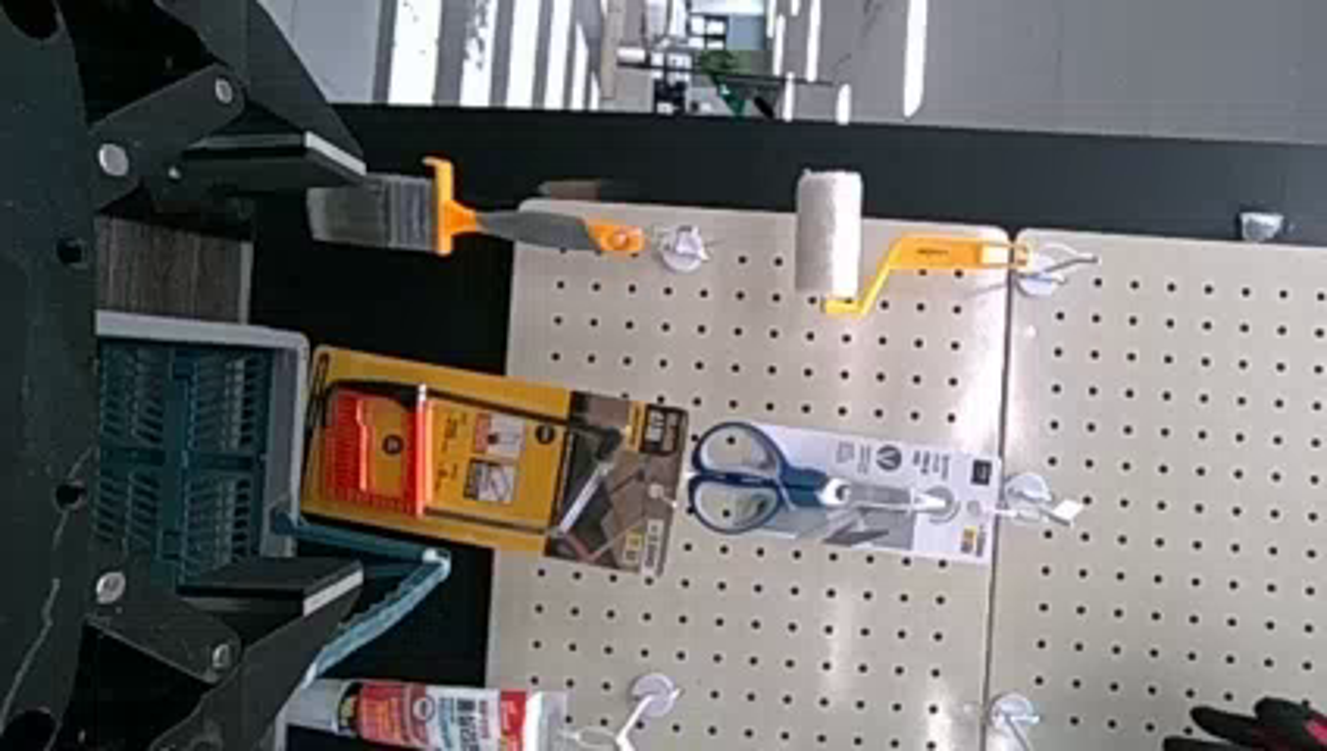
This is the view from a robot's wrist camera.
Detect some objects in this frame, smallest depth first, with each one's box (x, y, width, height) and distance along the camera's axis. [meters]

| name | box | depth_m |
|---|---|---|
| paint roller | [795, 172, 235, 144] | 0.438 |
| teal plastic basket | [94, 338, 178, 247] | 0.447 |
| white red adhesive tube | [288, 679, 278, 72] | 0.453 |
| white pegboard hook | [798, 482, 160, 59] | 0.453 |
| yellow packaged hacksaw | [300, 347, 385, 229] | 0.483 |
| white pegboard hook | [989, 695, 53, 56] | 0.526 |
| white pegboard hook | [1014, 241, 88, 56] | 0.530 |
| white pegboard hook | [995, 473, 88, 53] | 0.530 |
| beige pegboard | [992, 232, 335, 519] | 0.532 |
| beige pegboard | [488, 203, 520, 548] | 0.535 |
| white pegboard hook | [651, 225, 59, 47] | 0.540 |
| white pegboard hook | [1239, 210, 50, 34] | 0.560 |

